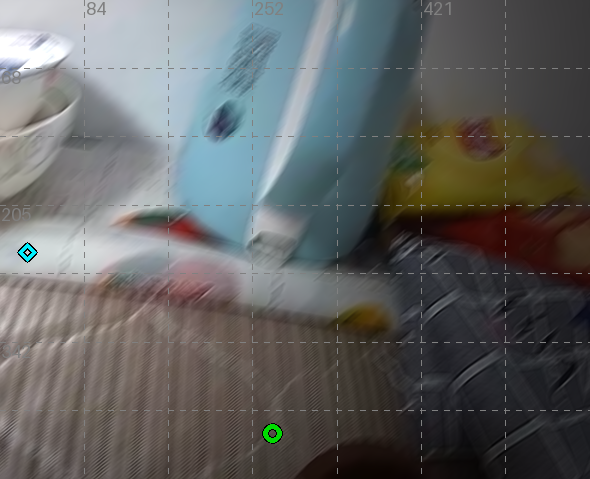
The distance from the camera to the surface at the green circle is 249 mm.
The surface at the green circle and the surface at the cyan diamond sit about 171 mm from each other.
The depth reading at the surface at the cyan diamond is 264 mm.
